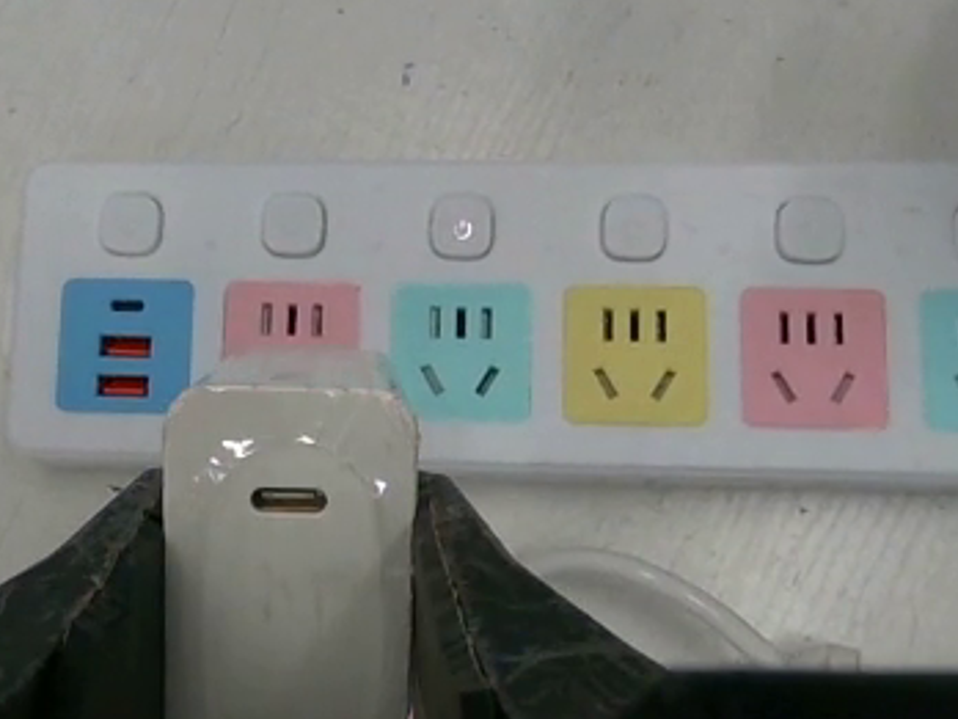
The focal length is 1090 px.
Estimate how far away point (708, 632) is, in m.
0.278
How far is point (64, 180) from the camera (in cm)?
28.1
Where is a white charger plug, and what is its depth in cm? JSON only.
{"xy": [293, 447], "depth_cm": 12.2}
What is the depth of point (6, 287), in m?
0.310
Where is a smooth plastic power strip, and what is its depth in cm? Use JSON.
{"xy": [752, 323], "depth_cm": 25.9}
